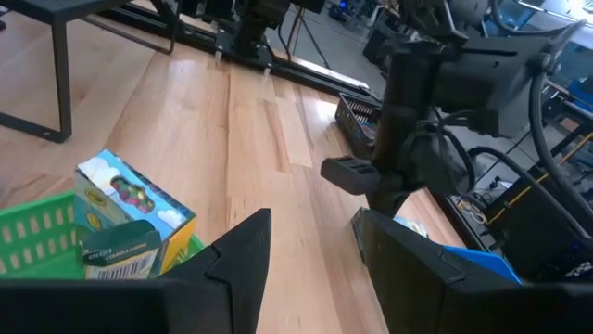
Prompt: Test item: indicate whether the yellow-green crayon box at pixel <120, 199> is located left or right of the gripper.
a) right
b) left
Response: b

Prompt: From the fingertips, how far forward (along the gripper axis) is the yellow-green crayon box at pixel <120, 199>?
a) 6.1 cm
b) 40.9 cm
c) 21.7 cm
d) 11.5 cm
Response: a

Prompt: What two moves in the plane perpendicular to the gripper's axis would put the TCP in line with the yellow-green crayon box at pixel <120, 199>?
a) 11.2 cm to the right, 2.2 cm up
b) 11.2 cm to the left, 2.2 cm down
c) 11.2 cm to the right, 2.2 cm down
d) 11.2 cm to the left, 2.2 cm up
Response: b

